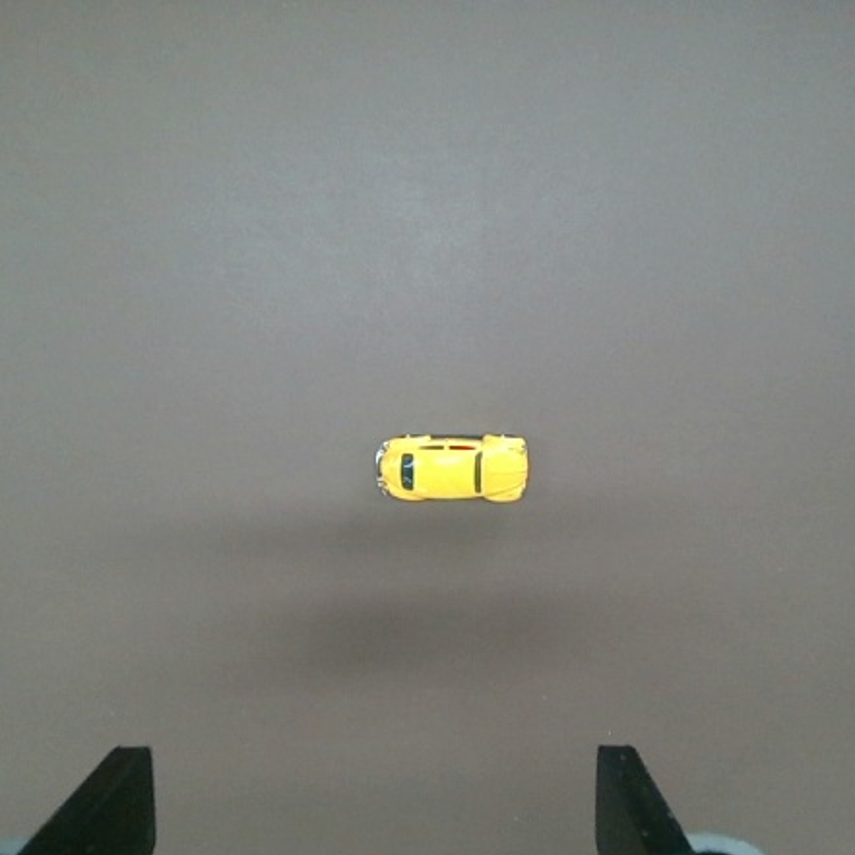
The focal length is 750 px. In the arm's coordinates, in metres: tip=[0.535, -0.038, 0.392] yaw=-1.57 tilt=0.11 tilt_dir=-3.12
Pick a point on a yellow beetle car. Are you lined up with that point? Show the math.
Yellow beetle car: pixel (439, 466)
Where the gripper would land: (408, 459)
Gap right in the picture ≈ 0.021 m
Gap up in the picture ≈ -0.005 m
Picture right, in the arm's axes = (cos(yaw), sin(yaw)) = (cos(-1.57), sin(-1.57)) = (0.001, -1.000)
Picture up, in the arm's axes = (-sin(yaw), cos(yaw)) = (1.000, 0.001)
Move = gap right · picture right + gap up · picture up = 0.021 · (0.001, -1.000) + (-0.005) · (1.000, 0.001) = (-0.005, -0.021) m
New position = tip + move = (0.535, -0.038) + (-0.005, -0.021) = (0.530, -0.059) m
Length of the move = √((-0.005)² + (-0.021)²) = 0.022 m
Lined up (within 0.02 m)? 0.022 ≥ 0.02, so no
